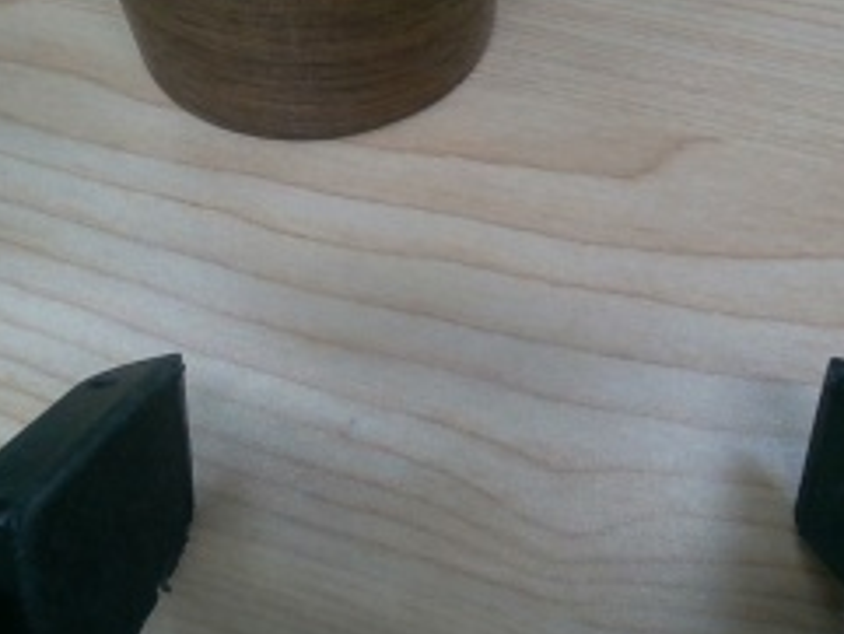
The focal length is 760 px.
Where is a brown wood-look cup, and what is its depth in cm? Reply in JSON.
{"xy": [302, 29], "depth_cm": 11.3}
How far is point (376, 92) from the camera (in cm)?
12.7
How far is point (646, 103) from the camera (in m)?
0.137
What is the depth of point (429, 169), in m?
0.130
